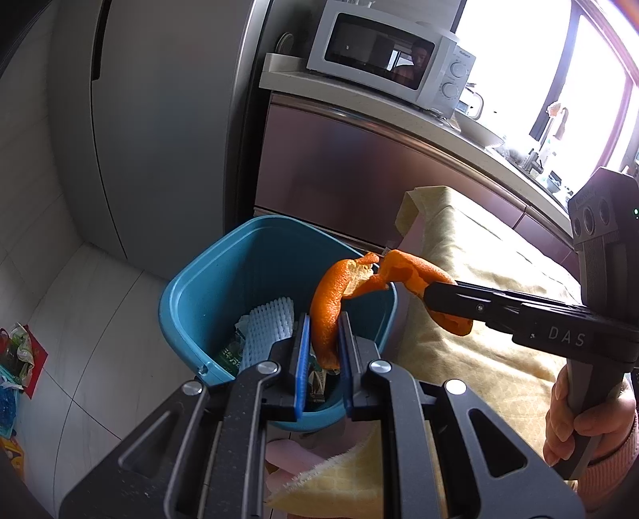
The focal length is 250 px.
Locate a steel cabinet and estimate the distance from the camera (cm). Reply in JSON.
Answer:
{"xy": [360, 168], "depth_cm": 54.2}

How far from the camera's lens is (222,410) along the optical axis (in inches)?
2.54

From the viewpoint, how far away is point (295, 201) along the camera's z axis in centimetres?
63.9

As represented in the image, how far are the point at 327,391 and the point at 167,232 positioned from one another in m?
0.69

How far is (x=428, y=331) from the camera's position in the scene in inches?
7.00

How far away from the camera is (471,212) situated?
348 mm

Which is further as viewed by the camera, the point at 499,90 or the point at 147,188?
the point at 499,90

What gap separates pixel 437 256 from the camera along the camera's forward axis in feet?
0.83

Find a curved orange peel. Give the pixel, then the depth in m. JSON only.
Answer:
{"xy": [328, 308], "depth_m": 0.123}

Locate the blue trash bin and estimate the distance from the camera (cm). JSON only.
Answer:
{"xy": [208, 280], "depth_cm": 24.0}

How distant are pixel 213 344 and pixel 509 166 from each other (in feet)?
2.72

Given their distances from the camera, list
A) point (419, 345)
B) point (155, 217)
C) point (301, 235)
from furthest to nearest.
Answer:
point (155, 217) → point (301, 235) → point (419, 345)

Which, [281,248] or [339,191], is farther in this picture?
[339,191]

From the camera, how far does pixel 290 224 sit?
0.29 m

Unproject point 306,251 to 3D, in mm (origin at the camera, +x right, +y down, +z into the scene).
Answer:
(-19, -8, 302)

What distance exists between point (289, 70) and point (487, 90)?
0.89 metres

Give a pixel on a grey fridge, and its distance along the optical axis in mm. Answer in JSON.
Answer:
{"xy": [160, 100], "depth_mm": 378}

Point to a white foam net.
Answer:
(268, 331)

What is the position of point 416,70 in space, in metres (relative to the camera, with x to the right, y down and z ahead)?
(0.259, -0.517, 0.490)

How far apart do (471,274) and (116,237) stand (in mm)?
1117

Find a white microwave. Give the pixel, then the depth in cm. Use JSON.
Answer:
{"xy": [391, 52], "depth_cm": 47.5}

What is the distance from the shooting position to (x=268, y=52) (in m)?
0.40

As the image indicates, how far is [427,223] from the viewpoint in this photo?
360mm
